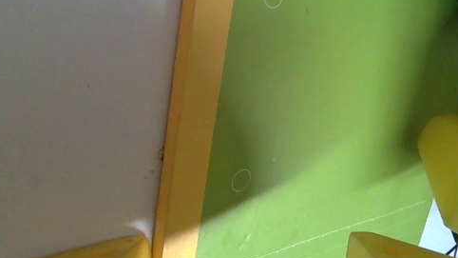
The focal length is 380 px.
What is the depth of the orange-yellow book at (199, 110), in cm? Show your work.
Physical size ≈ 1.1 cm
Opposite edges: (169, 106), (216, 113)
Apparent size = √((216 - 169)² + (113 - 106)²) = 48 px
Distance from the camera = focal length · physical size / apparent size = 380 · 1.1 / 48 = 8.7 cm
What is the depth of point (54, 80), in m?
0.068
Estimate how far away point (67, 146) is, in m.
0.073
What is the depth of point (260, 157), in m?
0.104
